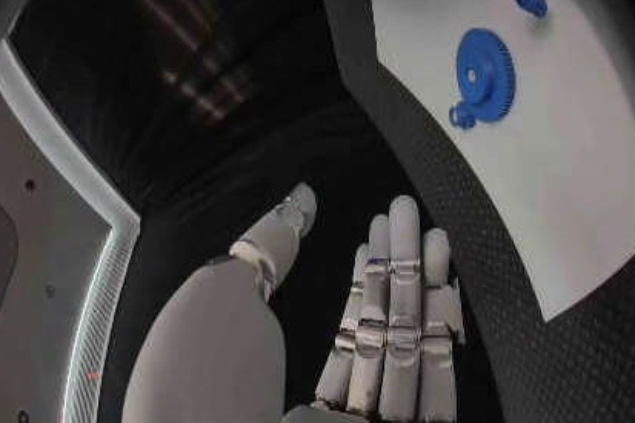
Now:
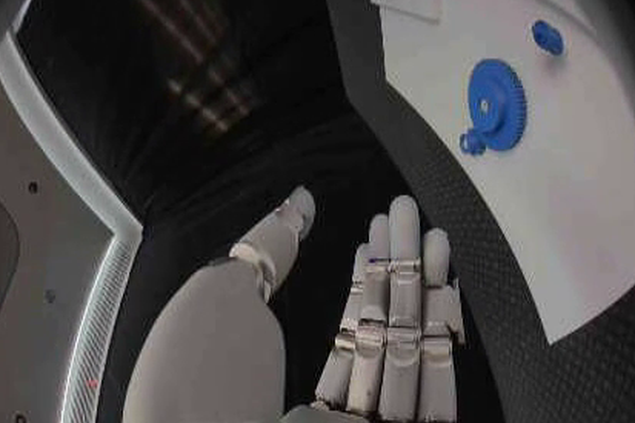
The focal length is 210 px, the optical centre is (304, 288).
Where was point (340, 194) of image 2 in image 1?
[337, 179]
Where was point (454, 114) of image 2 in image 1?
[443, 87]
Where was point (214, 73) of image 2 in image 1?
[210, 61]
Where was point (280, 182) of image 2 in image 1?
[277, 168]
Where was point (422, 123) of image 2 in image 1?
[413, 101]
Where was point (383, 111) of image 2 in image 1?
[376, 92]
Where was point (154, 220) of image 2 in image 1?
[152, 211]
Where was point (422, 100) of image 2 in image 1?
[412, 77]
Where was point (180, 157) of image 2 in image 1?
[177, 147]
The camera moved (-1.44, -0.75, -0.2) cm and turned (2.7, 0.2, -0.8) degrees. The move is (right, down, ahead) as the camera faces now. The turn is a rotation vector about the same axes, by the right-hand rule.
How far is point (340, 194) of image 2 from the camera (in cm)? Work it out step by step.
Same point in image 1: (337, 179)
Lens distortion: too large to triangulate
Depth by eye ≈ 110.5 cm
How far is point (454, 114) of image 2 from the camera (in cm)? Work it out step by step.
Same point in image 1: (443, 87)
Lens distortion: too large to triangulate
Depth by eye ≈ 16.1 cm
